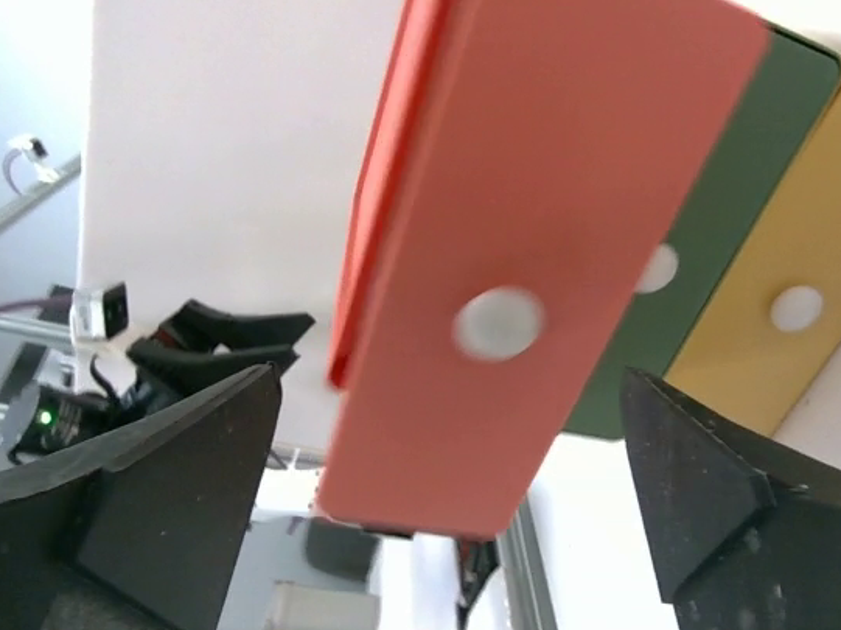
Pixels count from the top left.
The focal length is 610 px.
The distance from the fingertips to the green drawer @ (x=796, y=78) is 6.7 in.
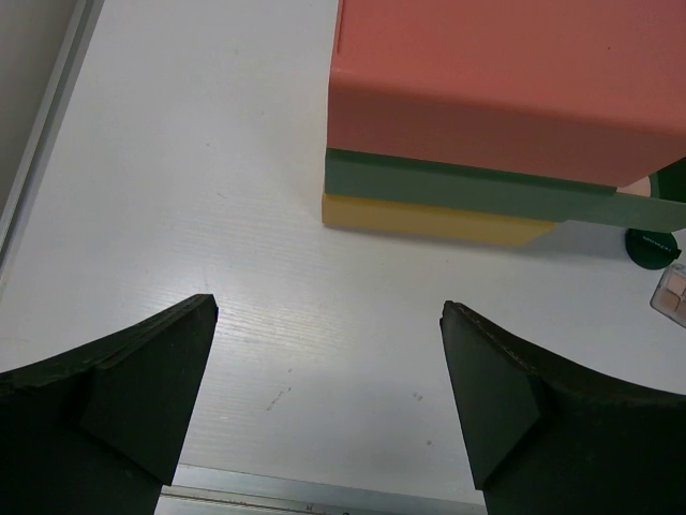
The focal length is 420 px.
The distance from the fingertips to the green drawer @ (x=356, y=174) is 6.2 in.
